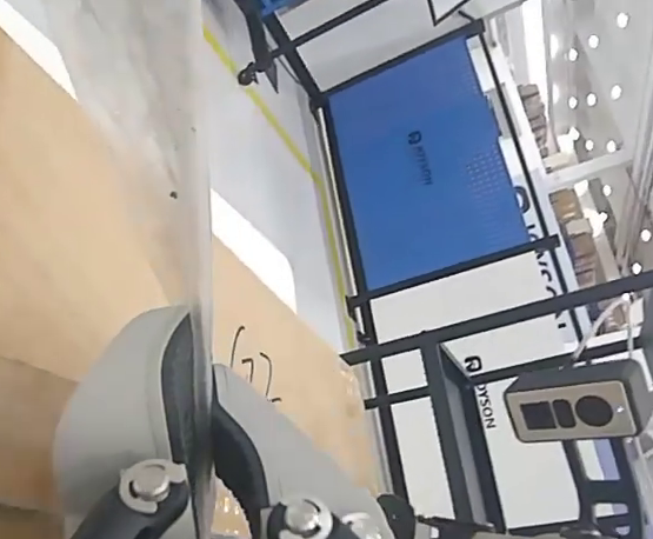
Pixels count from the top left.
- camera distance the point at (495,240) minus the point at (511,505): 0.6 meters.
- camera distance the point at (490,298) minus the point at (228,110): 0.5 meters.
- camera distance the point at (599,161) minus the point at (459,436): 4.1 meters.
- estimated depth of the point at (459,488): 0.8 meters.
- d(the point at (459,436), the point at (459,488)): 0.1 meters.
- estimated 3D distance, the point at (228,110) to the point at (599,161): 3.6 meters.
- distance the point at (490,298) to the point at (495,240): 0.3 meters.
